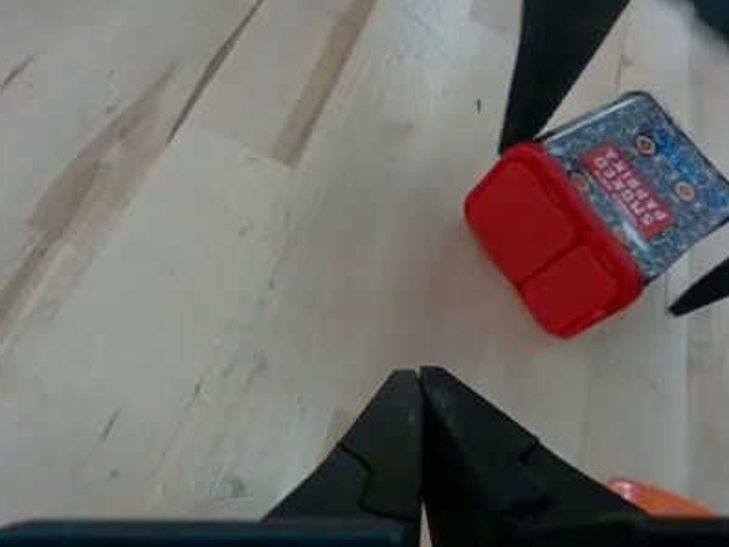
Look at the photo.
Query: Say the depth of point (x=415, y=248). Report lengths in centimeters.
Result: ~22.6 cm.
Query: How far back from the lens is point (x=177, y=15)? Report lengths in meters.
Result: ~0.240 m.
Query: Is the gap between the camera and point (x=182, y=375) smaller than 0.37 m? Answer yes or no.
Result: Yes.
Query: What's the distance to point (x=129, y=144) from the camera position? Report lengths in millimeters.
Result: ~206 mm.
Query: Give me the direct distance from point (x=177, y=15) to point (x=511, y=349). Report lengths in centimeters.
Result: ~18.6 cm.
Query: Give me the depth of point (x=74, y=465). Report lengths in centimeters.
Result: ~15.7 cm.
